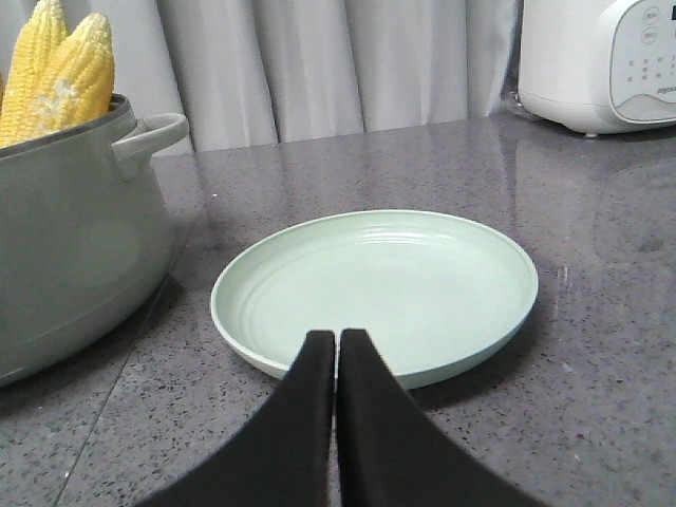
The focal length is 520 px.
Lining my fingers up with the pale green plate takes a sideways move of 0.069 metres to the right.
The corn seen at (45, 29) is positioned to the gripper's left.
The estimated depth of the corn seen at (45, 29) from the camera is 0.396 metres.
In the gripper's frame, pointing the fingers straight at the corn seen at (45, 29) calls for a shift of 0.215 metres to the left and 0.075 metres up.
